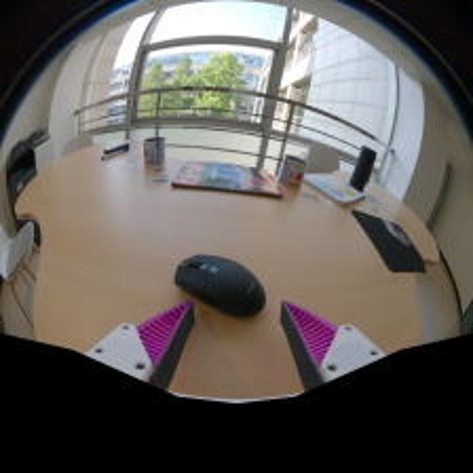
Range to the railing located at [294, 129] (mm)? 1589 mm
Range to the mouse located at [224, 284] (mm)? 190 mm
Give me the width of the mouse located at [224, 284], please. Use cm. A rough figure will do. 6 cm
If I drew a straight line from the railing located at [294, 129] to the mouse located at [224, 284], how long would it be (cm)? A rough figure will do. 189 cm
